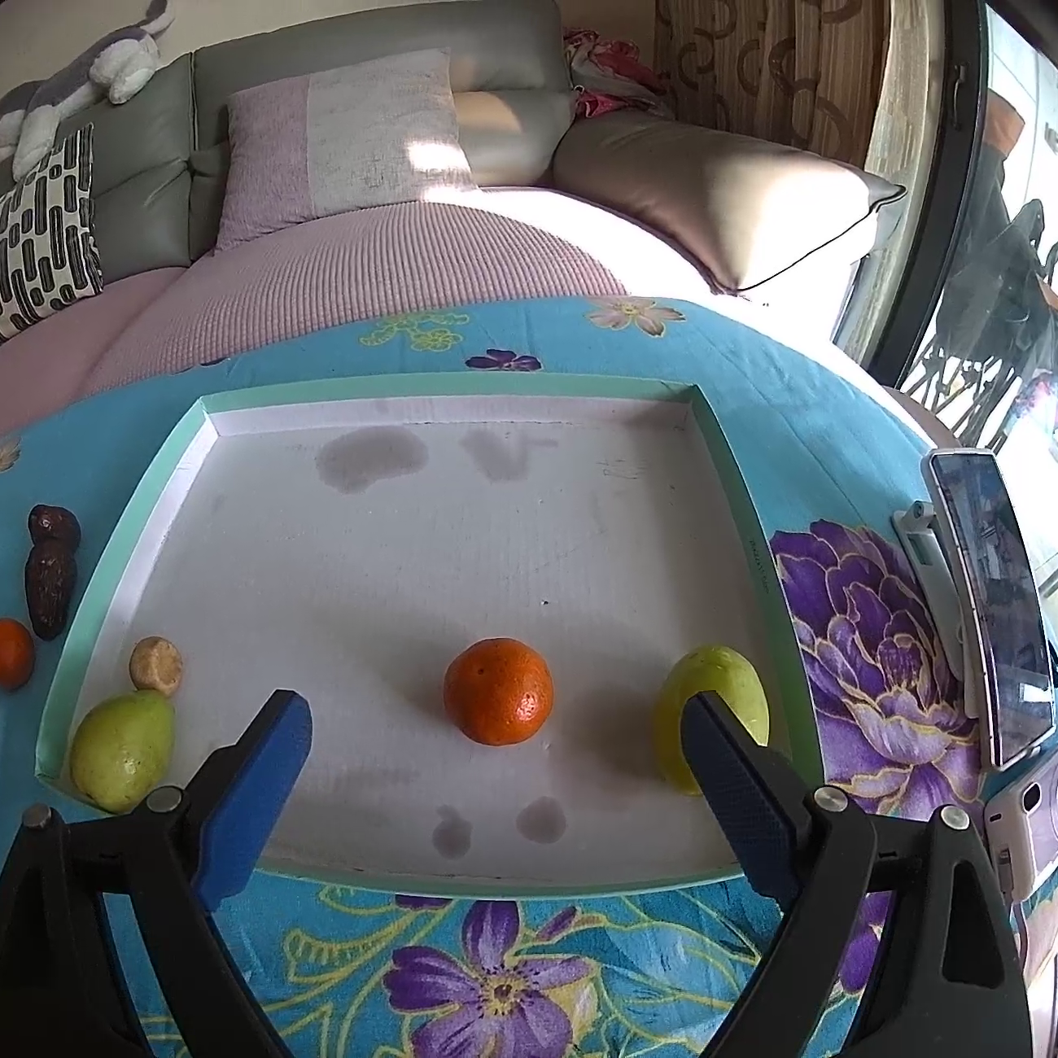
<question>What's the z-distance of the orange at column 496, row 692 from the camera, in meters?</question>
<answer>About 0.148 meters.</answer>
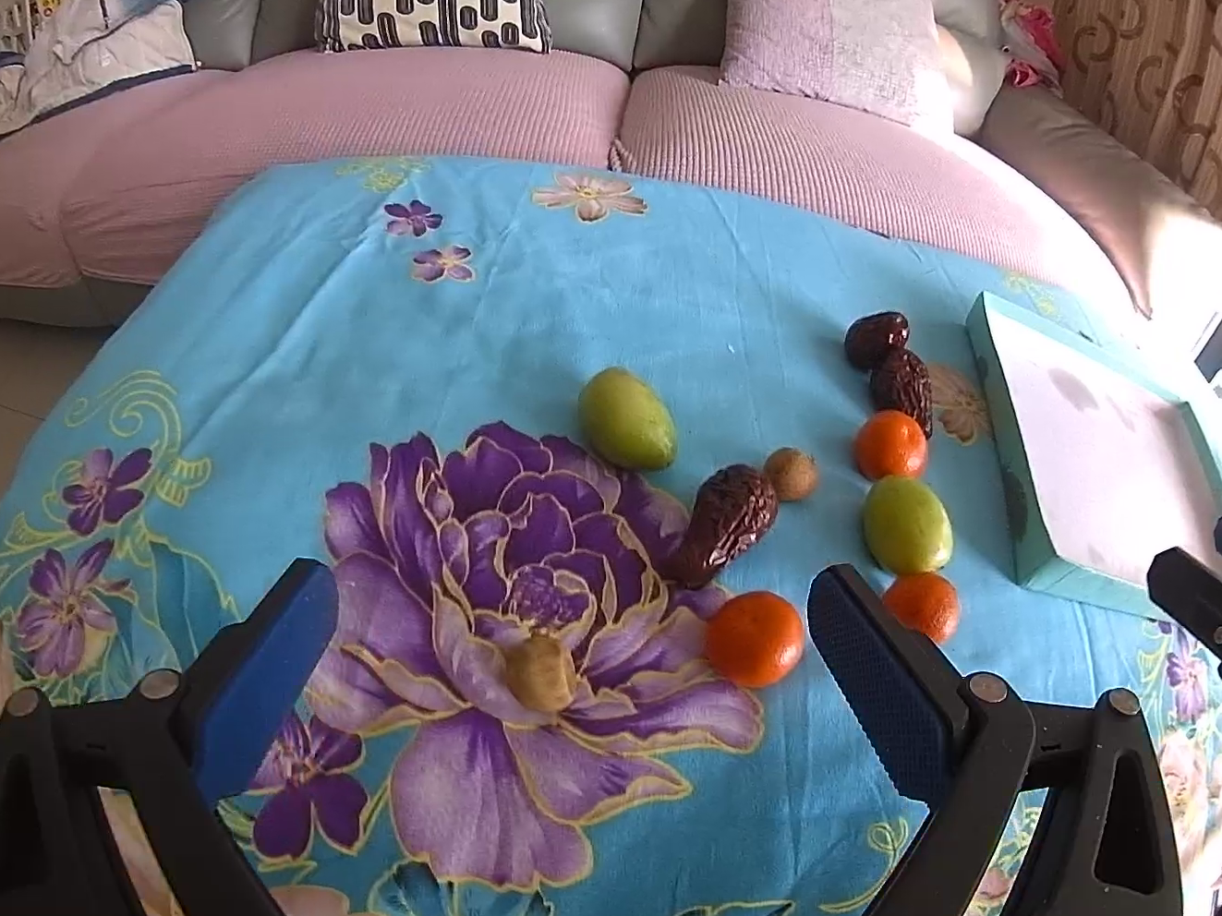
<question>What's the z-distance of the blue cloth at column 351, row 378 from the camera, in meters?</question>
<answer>About 0.270 meters.</answer>
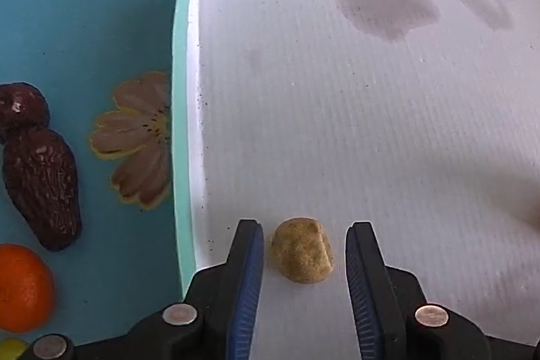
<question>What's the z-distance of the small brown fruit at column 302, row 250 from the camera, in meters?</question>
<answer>About 0.156 meters.</answer>
